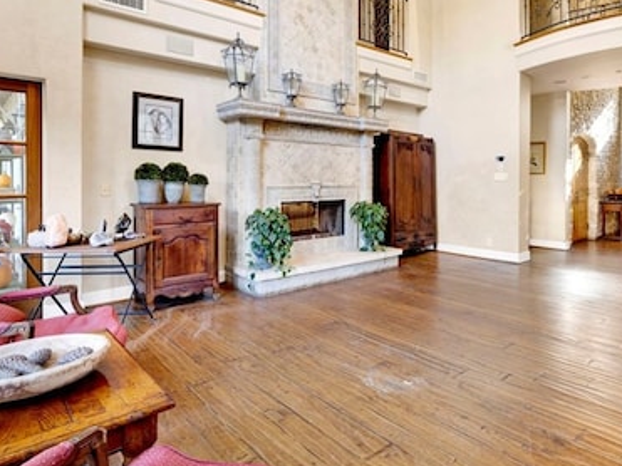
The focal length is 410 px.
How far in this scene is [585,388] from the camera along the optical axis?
90.7 inches

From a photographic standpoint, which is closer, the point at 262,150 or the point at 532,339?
the point at 532,339

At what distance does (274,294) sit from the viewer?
15.7 feet

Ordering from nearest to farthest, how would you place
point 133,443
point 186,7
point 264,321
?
1. point 133,443
2. point 264,321
3. point 186,7

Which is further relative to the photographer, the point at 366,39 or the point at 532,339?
the point at 366,39

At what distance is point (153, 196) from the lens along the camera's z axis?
4.53 metres

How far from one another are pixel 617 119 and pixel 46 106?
35.9 ft

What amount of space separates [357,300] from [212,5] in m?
3.69

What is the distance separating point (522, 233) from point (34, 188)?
5962 millimetres

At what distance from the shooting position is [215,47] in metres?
4.87

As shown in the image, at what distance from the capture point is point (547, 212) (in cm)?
716

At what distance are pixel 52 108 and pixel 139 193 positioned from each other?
1034mm

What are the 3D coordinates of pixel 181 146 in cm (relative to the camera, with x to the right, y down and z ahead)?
(-143, -104, 505)

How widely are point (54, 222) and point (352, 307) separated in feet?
8.42

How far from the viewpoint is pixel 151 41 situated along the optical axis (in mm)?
4512

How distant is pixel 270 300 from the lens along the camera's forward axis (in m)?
4.54

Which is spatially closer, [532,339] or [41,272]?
[532,339]

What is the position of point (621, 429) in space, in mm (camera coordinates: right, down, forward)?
(1570, 994, 1903)

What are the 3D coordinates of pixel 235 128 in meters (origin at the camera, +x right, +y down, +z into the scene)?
(-0.85, -1.30, 5.12)

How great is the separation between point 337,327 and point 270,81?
10.4ft

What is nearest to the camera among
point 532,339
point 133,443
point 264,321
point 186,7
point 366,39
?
point 133,443

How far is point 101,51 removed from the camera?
4520 mm

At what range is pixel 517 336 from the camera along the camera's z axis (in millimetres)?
3155
